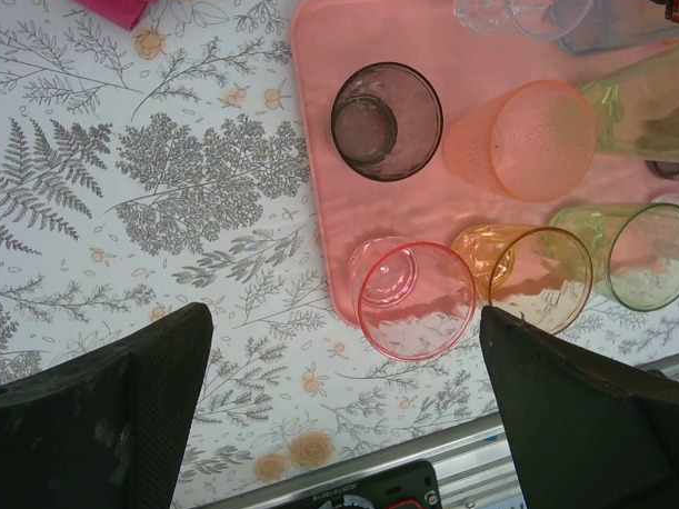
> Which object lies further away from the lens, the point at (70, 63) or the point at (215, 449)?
the point at (215, 449)
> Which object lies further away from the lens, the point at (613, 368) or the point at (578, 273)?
the point at (578, 273)
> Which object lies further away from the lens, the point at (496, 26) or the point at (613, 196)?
the point at (613, 196)
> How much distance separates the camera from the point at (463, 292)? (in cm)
about 31.2 centimeters
